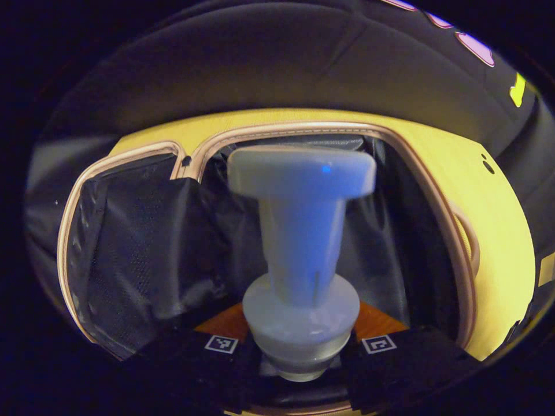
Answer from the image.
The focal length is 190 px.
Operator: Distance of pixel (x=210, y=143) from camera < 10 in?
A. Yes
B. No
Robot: A
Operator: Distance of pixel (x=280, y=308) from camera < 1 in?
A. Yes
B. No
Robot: B
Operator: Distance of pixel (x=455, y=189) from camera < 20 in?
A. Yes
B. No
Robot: A
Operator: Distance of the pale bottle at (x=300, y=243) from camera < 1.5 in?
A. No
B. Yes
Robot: A
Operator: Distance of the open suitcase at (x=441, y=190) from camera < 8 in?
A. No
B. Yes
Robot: B
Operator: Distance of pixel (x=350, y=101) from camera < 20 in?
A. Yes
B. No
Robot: A
